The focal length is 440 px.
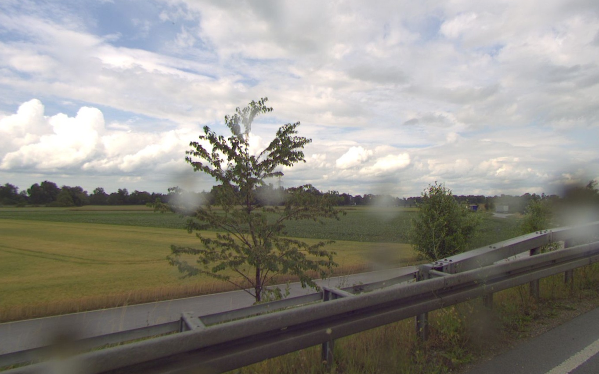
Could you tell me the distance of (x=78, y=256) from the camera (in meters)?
37.1

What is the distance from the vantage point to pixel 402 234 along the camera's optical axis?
66.0m

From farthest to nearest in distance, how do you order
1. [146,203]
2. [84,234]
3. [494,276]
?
[84,234], [494,276], [146,203]

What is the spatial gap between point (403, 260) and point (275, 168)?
88.1ft

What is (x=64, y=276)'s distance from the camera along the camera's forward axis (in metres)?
26.3

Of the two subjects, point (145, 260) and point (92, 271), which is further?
point (145, 260)

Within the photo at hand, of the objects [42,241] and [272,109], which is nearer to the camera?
[272,109]

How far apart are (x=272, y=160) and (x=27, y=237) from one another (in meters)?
53.6

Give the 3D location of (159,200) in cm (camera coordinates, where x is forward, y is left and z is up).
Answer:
(1357, 437, -42)

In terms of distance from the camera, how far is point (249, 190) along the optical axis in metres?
12.7

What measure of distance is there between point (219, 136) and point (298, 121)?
265 centimetres

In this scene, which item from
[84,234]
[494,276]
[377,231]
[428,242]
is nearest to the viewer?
[428,242]

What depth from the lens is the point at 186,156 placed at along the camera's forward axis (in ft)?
40.7

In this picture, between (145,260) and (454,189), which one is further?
(145,260)

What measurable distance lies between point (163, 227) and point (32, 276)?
47.4 meters

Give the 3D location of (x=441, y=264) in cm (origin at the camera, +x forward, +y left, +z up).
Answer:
(2090, -678, -355)

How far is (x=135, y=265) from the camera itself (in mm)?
31472

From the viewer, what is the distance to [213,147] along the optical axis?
43.9 feet

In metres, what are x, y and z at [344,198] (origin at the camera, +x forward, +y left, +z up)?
(11.83, -1.24, -0.30)

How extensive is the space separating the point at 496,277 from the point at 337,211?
2190 cm

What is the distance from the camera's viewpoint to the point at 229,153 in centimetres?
1257

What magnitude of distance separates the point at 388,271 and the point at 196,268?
14328 millimetres

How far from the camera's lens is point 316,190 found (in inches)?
511
